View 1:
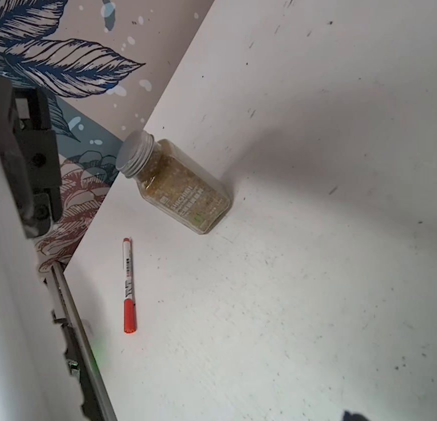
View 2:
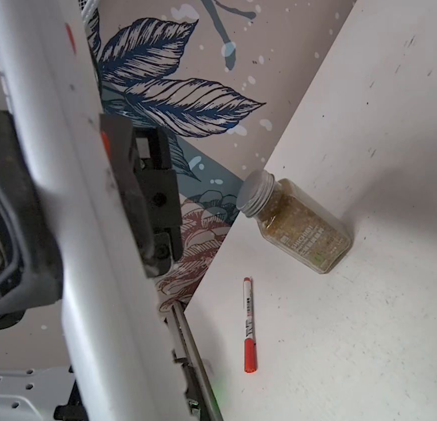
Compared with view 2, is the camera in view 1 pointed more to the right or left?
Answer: right
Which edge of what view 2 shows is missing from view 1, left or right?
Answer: left
